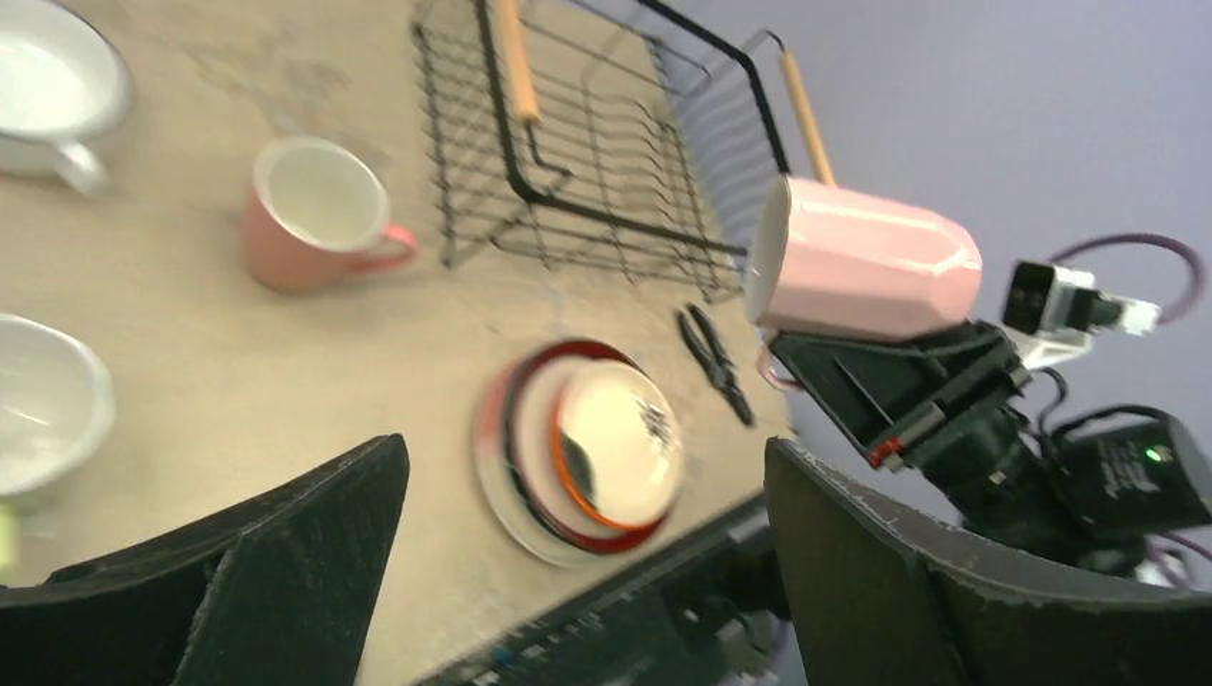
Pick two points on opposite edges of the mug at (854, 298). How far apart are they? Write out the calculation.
Real size ~ 11.5 cm
Opposite edges: (746, 271), (955, 324)
Size in pixels = sqrt((955 - 746)**2 + (324 - 271)**2) = 216 px
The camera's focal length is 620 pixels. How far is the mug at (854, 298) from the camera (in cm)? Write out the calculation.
Depth = focal length * real size / size in pixels = 620 * 11.5 / 216 = 33.0 cm
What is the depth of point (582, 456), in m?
0.548
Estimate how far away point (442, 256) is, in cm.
57.8
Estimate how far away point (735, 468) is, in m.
0.754
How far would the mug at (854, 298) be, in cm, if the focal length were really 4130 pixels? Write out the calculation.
Depth = focal length * real size / size in pixels = 4130 * 11.5 / 216 = 219.9 cm
